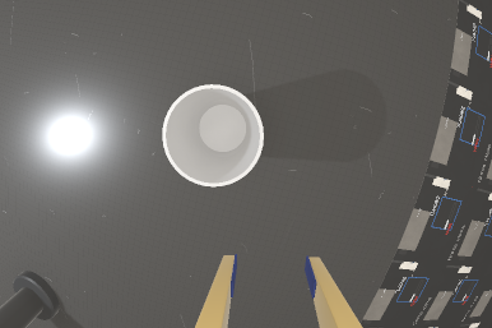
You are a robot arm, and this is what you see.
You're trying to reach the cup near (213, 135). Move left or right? My answer: left.
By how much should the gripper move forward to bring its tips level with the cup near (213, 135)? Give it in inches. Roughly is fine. I'd say 8 in.
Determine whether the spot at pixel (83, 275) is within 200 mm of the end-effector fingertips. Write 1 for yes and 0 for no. 0
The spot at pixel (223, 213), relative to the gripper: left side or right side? Confirmed: left.
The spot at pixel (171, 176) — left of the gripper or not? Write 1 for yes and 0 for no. 1
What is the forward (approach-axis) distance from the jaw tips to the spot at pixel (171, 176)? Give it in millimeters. Around 195 mm to go.
